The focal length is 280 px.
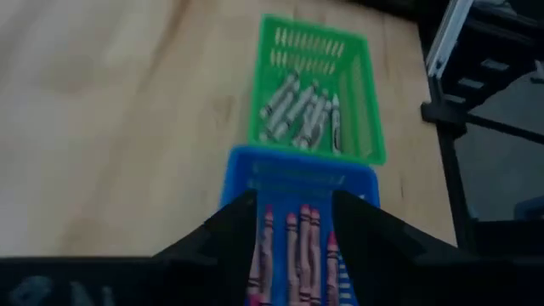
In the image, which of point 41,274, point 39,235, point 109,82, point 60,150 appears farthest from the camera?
point 109,82

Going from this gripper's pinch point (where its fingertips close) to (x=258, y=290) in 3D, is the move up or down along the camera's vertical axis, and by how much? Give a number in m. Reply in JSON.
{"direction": "down", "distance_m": 0.080}

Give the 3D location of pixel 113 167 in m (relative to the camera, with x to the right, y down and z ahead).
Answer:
(-0.131, 0.010, 0.223)

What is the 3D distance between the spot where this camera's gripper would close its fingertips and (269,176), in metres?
0.110

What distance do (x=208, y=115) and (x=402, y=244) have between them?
9.04 inches

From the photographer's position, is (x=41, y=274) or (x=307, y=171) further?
(x=307, y=171)

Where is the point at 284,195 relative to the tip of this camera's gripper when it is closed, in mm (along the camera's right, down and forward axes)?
(-1, 15, 132)

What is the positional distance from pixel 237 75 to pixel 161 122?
3.79 inches

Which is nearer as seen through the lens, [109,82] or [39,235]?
[39,235]

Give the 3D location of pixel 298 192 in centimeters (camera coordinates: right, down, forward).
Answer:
(2.1, 3.1, 23.7)

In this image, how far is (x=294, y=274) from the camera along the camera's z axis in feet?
0.690

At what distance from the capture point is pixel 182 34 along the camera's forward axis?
303mm

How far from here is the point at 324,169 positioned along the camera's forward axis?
0.209 m

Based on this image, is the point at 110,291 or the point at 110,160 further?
the point at 110,160

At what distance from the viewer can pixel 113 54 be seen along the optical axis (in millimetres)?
272

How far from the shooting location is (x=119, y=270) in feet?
0.112

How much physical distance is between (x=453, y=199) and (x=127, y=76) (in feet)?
1.156

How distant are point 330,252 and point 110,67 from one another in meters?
0.265

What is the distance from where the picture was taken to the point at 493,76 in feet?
1.574

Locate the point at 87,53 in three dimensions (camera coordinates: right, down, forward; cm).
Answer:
(-18.2, -9.9, 26.5)

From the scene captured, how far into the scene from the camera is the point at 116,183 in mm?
218

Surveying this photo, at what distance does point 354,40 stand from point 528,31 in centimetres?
38.3

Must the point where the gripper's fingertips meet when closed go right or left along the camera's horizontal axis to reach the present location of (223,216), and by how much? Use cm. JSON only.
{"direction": "left", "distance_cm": 2.5}

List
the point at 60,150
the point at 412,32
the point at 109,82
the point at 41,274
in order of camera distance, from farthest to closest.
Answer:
the point at 412,32, the point at 109,82, the point at 60,150, the point at 41,274

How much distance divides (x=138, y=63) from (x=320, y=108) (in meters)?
0.190

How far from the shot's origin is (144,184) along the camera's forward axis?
0.223m

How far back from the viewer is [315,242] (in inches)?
8.85
